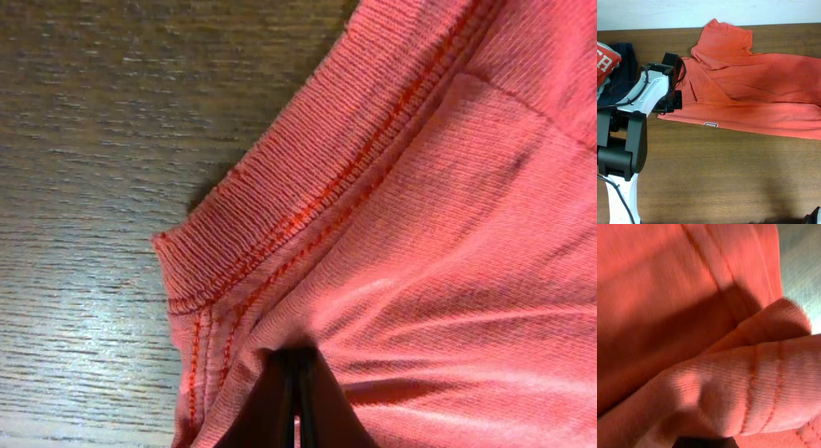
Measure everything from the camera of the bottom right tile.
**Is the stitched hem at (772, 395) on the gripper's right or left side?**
Going by the photo, right.

